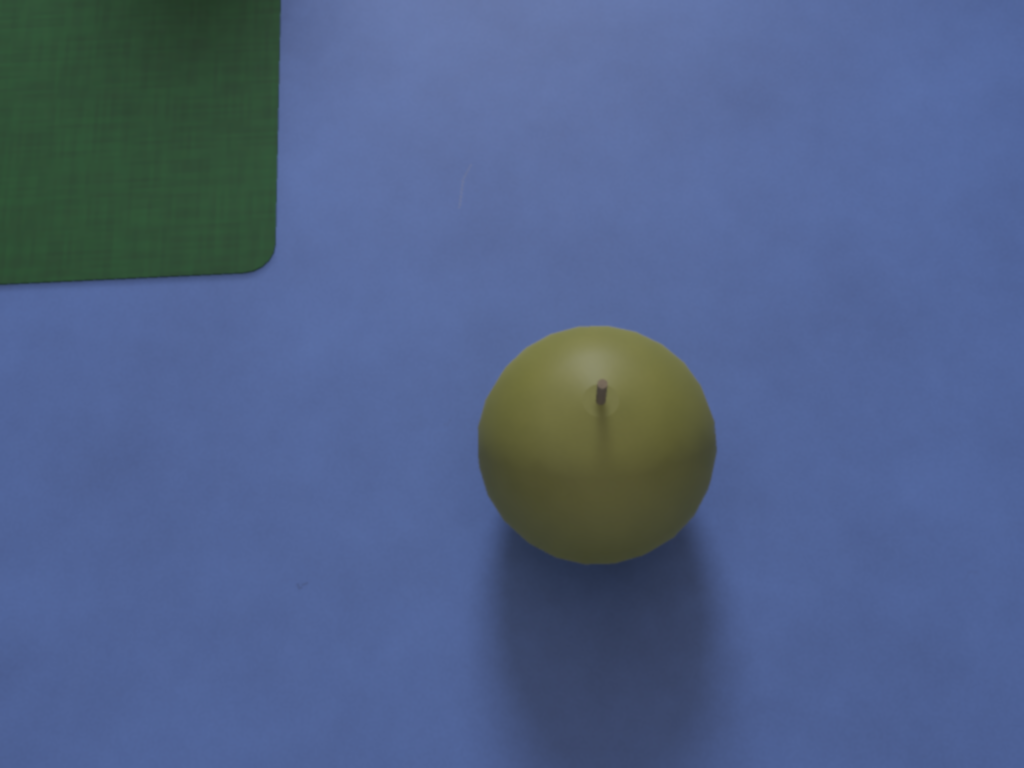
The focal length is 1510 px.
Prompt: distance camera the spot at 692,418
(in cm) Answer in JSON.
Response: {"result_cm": 38.1}

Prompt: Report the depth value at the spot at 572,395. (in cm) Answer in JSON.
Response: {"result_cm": 37.5}

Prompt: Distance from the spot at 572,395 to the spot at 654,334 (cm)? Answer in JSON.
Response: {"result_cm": 7.8}

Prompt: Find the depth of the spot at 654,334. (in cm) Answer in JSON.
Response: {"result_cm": 44.6}

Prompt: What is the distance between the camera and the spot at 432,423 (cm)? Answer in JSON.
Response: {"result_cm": 43.5}

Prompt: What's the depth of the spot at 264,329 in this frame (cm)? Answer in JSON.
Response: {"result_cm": 44.8}

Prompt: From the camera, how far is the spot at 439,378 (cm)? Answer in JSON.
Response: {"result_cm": 44.1}

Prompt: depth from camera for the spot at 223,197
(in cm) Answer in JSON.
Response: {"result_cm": 46.6}

